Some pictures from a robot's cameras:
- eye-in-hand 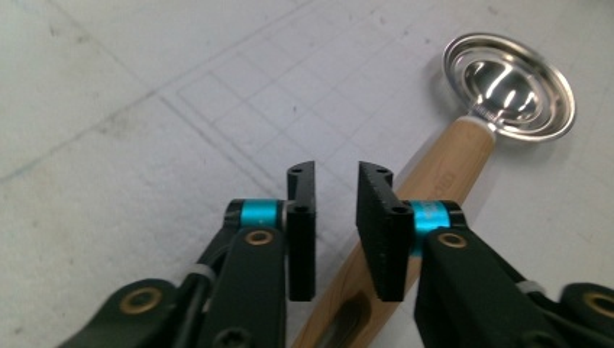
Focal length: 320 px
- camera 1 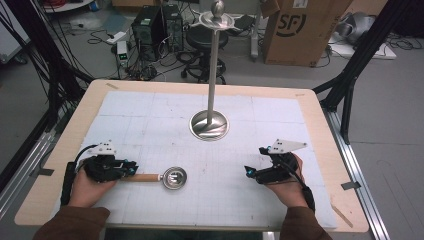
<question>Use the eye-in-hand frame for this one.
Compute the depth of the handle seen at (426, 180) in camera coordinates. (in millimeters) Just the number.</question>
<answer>117</answer>
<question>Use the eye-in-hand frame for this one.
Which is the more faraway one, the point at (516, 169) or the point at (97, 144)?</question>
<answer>point at (516, 169)</answer>
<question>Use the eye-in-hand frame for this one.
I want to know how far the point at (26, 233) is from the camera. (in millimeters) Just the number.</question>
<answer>105</answer>
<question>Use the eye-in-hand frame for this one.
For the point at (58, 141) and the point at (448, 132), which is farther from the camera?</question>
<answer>point at (448, 132)</answer>
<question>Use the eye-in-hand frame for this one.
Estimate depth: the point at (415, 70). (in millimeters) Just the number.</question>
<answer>180</answer>
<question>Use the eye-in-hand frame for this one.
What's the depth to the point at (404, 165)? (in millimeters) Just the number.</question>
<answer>146</answer>
